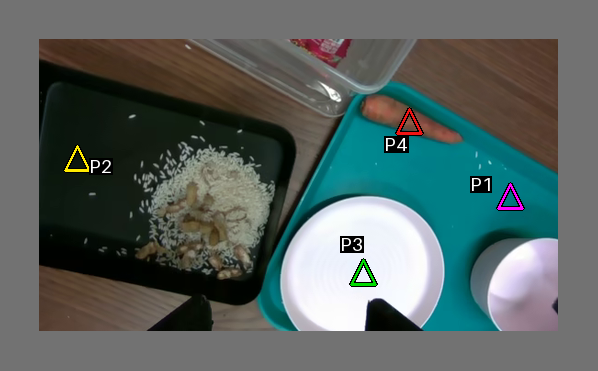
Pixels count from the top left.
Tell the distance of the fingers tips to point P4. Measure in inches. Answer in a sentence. Measured at the fingertips, my distance to point P4 is 10.9 inches.
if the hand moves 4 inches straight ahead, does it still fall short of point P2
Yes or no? Yes
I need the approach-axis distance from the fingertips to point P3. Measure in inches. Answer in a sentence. In the pointing direction, the distance still to close between the jaws and point P3 is 8.1 inches.
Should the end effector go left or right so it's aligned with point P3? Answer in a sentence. To center on point P3, the arm must translate right.
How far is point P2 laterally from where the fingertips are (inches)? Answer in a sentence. The left-right offset of point P2 with respect to the end effector is 8.7 inches left.
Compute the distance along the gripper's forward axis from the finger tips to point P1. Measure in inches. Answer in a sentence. Looking down the gripper's axis, the fingertips are behind point P1 by 10.0 inches.
